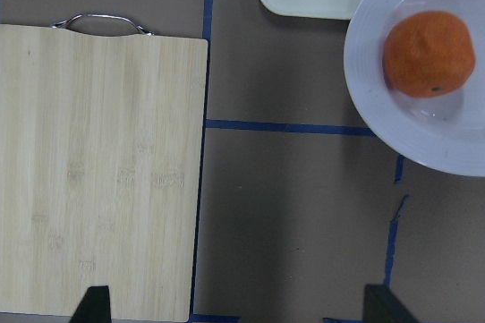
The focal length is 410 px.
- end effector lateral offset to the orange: right: 188 millimetres
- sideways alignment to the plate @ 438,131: right: 222 millimetres
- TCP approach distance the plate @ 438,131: 254 millimetres
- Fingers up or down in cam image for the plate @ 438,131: up
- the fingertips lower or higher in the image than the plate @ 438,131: lower
